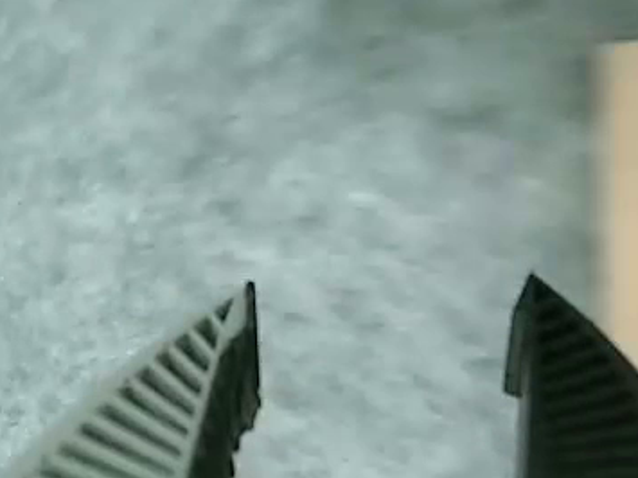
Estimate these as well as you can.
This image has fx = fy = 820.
Q1. How far away from the viewer does the spot at (22, 444) sit?
A1. 0.198m

Q2. Could you estimate how far the spot at (631, 202) is from the camera?
A2. 0.167m

Q3. How far is the spot at (284, 18) from the spot at (434, 218)?
A3. 0.052m

Q4. How far are the spot at (22, 444) and the spot at (631, 202) from each other?
A4. 0.149m

Q5. What's the 3D distance the spot at (518, 284) to the spot at (281, 437)?
A5. 0.066m

Q6. Tell me which of the spot at (281, 437) and the spot at (502, 81) is more distant from the lens.
A6. The spot at (281, 437)

